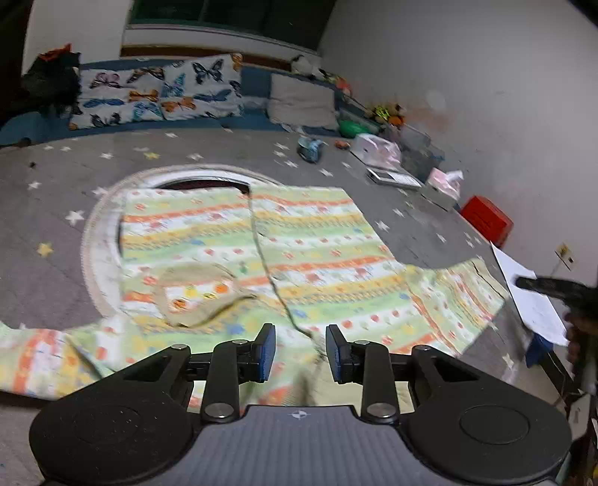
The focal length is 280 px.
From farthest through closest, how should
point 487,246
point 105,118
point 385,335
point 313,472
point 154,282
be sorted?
point 105,118 → point 487,246 → point 385,335 → point 154,282 → point 313,472

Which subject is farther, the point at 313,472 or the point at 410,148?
the point at 410,148

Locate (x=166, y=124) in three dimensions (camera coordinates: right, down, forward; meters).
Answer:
(-0.772, -0.800, 1.328)

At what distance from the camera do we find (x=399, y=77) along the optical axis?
1.87 metres

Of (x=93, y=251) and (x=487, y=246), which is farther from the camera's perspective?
(x=487, y=246)

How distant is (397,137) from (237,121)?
1120mm

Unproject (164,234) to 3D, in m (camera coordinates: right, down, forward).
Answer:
(-0.147, -0.031, 0.274)

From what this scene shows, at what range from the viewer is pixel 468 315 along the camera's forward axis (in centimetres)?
32.9

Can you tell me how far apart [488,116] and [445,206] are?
1.51 meters

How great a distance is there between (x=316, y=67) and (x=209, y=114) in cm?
110.1

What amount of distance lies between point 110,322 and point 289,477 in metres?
0.20

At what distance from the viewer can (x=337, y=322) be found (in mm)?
250

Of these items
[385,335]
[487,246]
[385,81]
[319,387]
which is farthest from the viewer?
[385,81]

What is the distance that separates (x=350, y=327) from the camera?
250mm

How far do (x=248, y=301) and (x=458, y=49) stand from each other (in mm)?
2358

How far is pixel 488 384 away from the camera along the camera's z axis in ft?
0.20

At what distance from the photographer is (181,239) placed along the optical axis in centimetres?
27.6

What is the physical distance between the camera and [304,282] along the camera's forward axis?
0.28 metres

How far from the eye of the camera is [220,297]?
24.0 cm

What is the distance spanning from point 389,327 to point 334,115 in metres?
2.26

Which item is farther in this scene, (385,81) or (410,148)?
(385,81)

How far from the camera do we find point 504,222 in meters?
1.24

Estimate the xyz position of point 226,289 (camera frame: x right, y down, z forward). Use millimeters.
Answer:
(-69, 23, 251)
